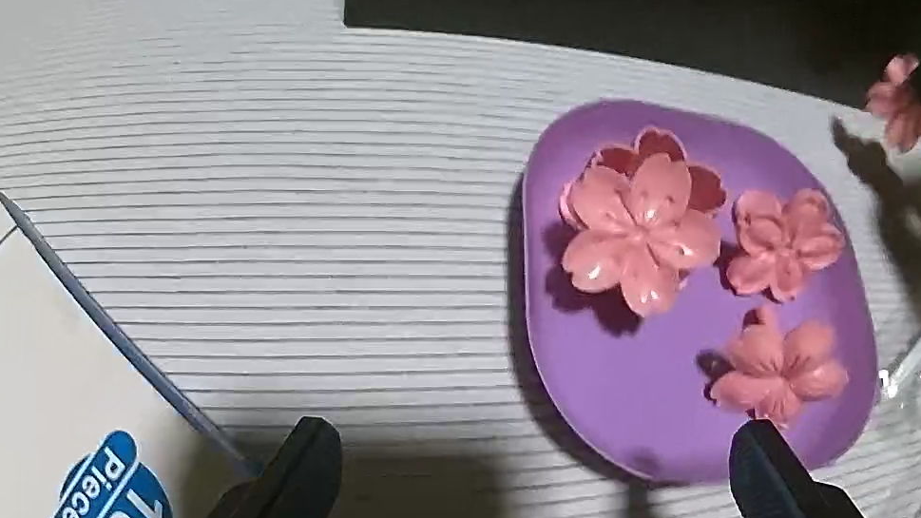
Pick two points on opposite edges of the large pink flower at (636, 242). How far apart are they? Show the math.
Real span ≈ 4.4 cm
Endpoints: (600, 166), (668, 307)
Span in the image = √((668 - 600)² + (307 - 166)²) = 157 px
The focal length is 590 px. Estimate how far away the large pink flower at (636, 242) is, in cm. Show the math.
Distance from the camera = focal length × real span / span in the image = 590 × 4.4 / 157 = 16.5 cm
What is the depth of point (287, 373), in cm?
14.9
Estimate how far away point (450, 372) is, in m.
0.163
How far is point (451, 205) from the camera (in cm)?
18.6
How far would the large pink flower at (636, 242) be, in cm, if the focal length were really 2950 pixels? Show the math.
Distance from the camera = focal length × real span / span in the image = 2950 × 4.4 / 157 = 82.7 cm
